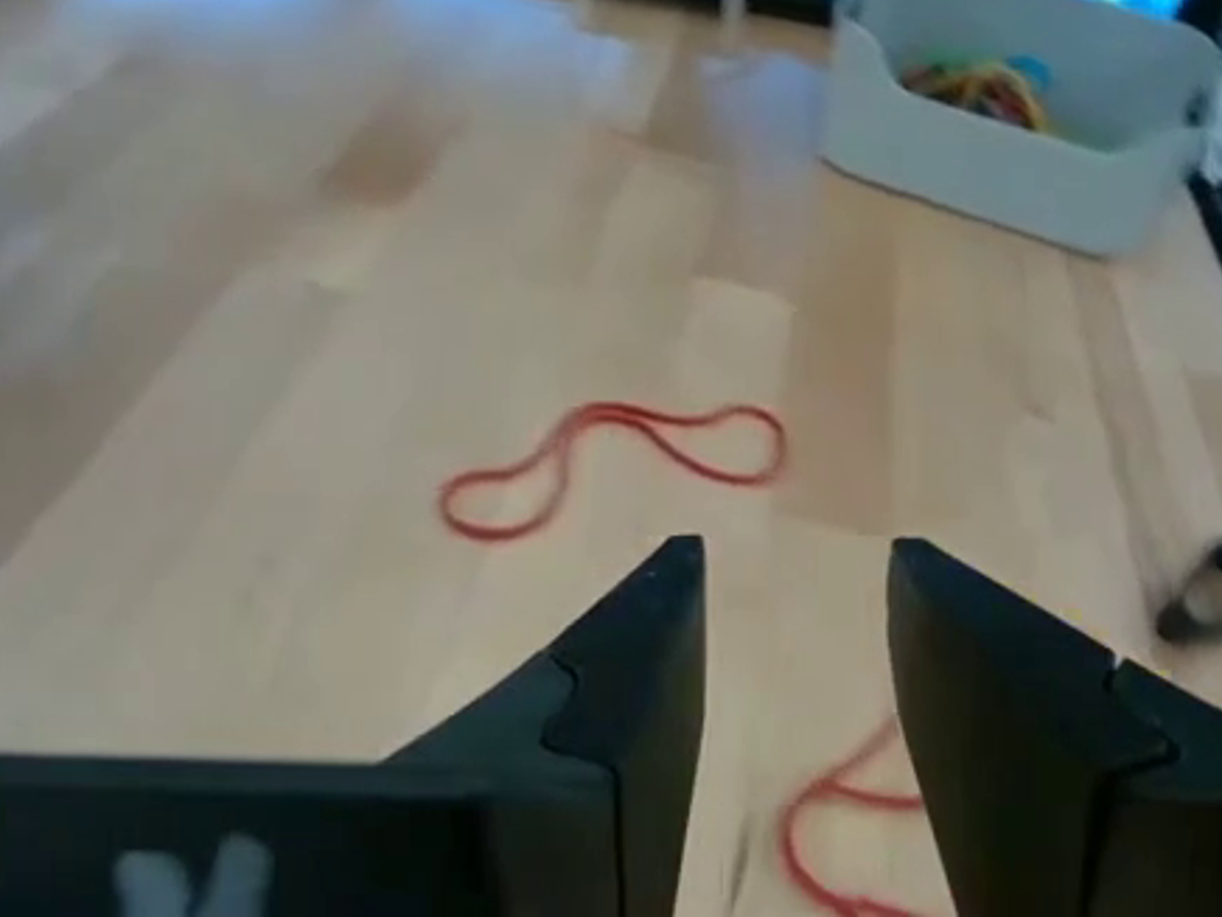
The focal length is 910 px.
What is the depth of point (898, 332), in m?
0.417
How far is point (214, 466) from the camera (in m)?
0.315
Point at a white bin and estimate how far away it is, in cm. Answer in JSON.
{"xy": [1074, 186], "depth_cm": 45.6}
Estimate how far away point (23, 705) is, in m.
0.252
